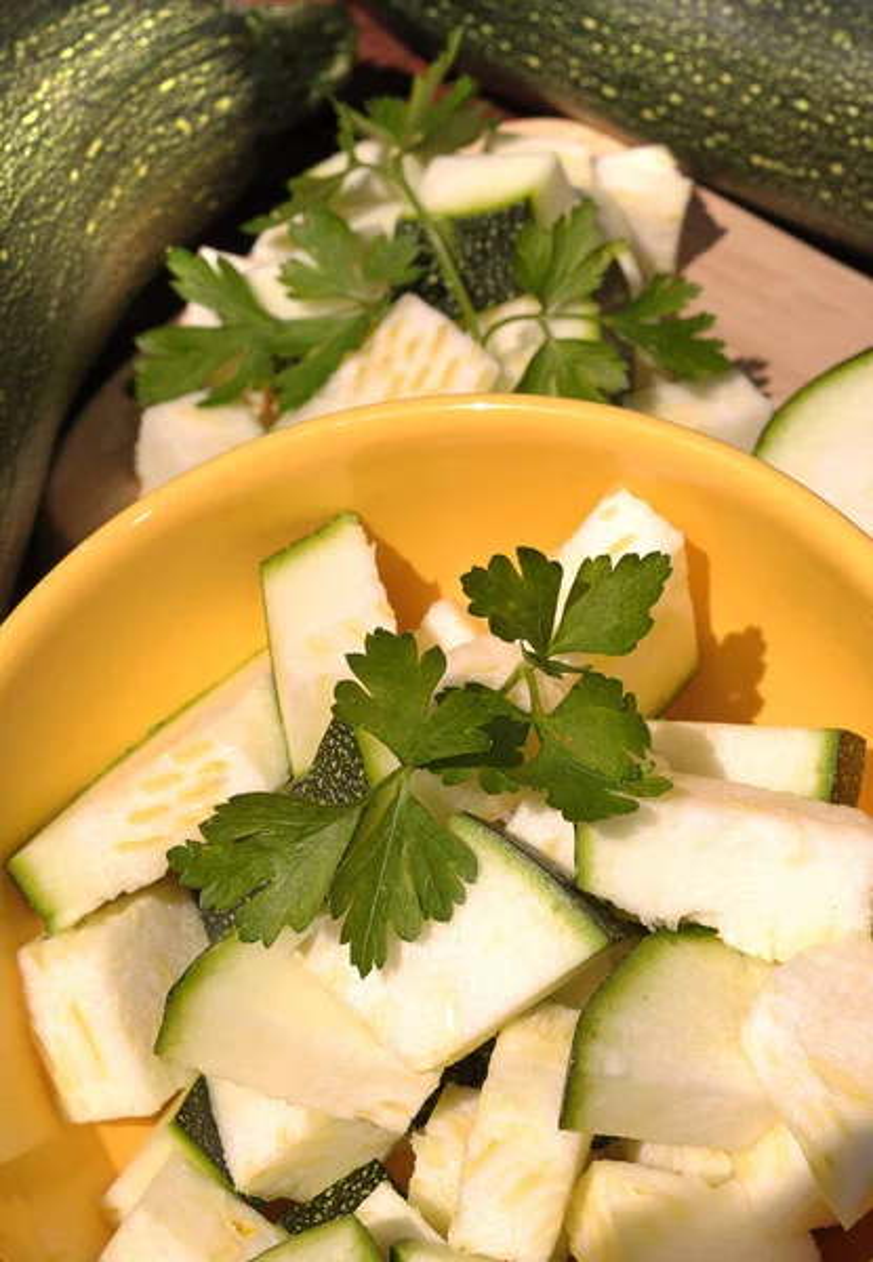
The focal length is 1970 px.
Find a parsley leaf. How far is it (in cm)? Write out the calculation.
Location: (270, 335)
Edge pixels: (137, 383), (415, 251)
Span in pixels = √((415 − 137)² + (383 − 251)²) = 308 px
True span ≈ 5.7 cm
Distance = focal length × true span / span in pixels = 1970 × 5.7 / 308 = 36.5 cm
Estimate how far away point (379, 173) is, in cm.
38.7
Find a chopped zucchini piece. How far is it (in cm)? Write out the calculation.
Location: (470, 955)
Edge pixels: (360, 1014), (575, 901)
Span in pixels = √((575 − 360)² + (1014 − 901)²) = 243 px
True span ≈ 3.3 cm
Distance = focal length × true span / span in pixels = 1970 × 3.3 / 243 = 26.8 cm
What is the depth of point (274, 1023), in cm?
27.2
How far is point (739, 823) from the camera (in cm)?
26.3
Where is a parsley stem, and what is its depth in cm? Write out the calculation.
Location: (438, 247)
Edge pixels: (394, 158), (480, 341)
Span in pixels = √((480 − 394)² + (341 − 158)²) = 202 px
True span ≈ 3.7 cm
Distance = focal length × true span / span in pixels = 1970 × 3.7 / 202 = 36.1 cm
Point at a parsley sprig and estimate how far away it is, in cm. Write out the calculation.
Location: (394, 270)
Edge pixels: (175, 278), (688, 282)
Span in pixels = √((688 − 175)² + (282 − 278)²) = 513 px
True span ≈ 9.5 cm
Distance = focal length × true span / span in pixels = 1970 × 9.5 / 513 = 36.5 cm
